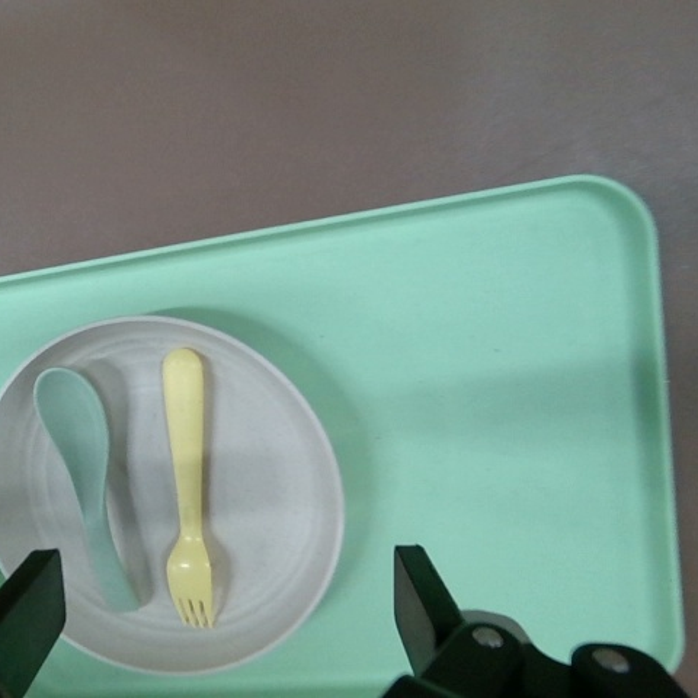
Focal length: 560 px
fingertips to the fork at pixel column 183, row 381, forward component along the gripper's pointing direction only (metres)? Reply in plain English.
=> 0.132 m.
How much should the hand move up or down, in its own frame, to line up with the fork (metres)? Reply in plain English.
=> The fork is 0.029 m up.
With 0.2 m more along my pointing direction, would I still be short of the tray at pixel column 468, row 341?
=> no
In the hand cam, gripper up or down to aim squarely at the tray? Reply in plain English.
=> Should be up.
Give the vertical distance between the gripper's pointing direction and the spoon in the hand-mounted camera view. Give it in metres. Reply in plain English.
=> Moving 0.015 m up aligns it.
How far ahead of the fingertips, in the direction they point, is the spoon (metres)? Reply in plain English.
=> Something like 0.134 m.
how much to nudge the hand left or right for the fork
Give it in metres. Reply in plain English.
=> For the fork: 0.031 m to the left.
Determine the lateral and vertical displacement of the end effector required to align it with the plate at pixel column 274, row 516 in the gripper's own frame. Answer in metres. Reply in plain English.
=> To line the gripper up with the plate at pixel column 274, row 516 in its own frame, it should move 0.016 m to the right and 0.047 m down.
